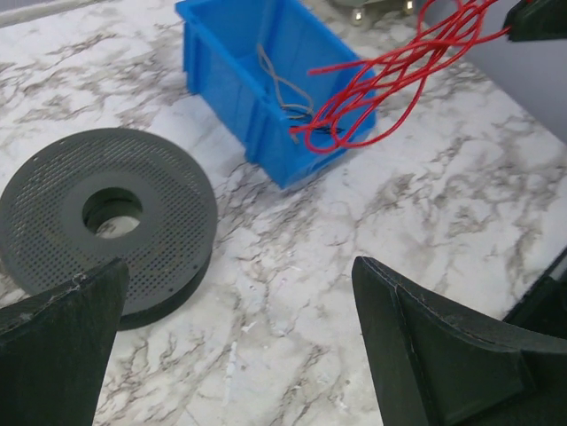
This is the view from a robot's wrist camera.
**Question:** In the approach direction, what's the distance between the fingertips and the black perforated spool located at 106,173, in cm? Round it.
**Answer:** 20

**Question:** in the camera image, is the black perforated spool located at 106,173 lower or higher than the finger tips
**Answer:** higher

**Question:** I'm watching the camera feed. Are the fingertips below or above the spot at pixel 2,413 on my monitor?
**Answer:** above

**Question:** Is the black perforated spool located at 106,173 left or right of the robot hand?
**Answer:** left

